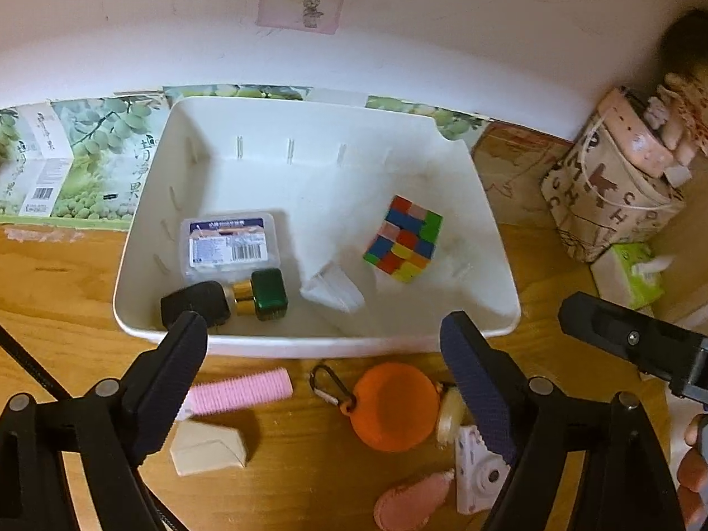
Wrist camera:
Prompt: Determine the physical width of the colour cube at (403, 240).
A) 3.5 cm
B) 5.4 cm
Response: B

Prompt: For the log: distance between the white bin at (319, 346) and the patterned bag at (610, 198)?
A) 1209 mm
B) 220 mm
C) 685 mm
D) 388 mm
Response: D

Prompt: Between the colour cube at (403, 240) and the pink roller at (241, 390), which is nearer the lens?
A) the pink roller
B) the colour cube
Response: A

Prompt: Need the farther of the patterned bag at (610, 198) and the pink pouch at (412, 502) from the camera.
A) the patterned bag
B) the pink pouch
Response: A

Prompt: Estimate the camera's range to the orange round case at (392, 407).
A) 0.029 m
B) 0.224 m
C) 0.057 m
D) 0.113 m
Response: B

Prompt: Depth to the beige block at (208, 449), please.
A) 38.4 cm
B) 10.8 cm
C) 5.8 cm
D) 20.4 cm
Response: D

